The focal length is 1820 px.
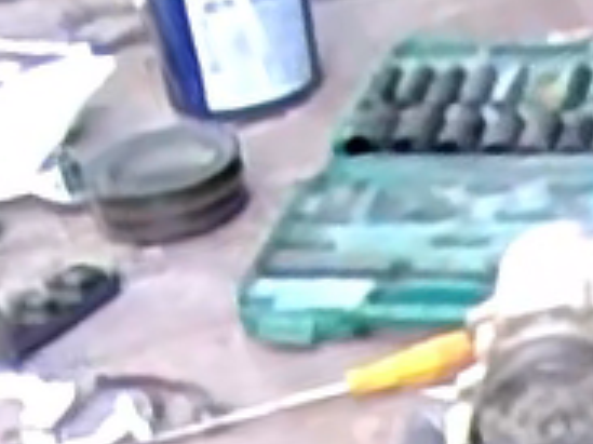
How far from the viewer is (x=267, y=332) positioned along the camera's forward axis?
1.316m

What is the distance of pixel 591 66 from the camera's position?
63.39 inches

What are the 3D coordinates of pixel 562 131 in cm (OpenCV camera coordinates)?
(22.2, -7.6, 151.7)

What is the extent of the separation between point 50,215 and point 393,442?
0.425 meters

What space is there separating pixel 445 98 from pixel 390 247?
0.769ft

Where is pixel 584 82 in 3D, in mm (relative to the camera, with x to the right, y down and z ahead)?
(254, -123, 1594)

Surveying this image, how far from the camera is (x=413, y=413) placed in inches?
48.85

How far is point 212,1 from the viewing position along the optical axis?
5.166ft

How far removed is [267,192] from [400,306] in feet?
0.703

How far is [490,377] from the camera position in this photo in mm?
1148

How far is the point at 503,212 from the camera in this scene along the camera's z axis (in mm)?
1415

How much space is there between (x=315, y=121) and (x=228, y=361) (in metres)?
0.335

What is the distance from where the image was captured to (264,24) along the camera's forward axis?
1.589m

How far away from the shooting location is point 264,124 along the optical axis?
1.588 m

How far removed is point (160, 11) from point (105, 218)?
0.676ft

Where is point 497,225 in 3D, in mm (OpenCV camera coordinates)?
(155, 2, 1401)

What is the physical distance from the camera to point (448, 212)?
142.7 cm
